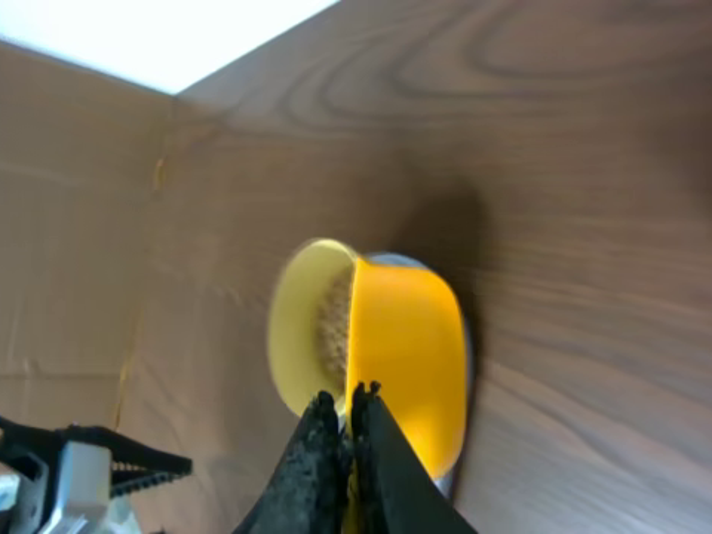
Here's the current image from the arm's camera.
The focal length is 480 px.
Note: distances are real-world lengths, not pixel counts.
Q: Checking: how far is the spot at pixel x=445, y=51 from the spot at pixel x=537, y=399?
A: about 264 mm
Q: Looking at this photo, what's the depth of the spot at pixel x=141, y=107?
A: about 948 mm
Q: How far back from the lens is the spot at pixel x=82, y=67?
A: about 873 mm
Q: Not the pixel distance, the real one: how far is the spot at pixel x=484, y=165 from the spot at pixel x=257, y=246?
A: about 331 mm
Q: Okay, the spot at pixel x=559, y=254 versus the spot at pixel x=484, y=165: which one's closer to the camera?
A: the spot at pixel x=559, y=254
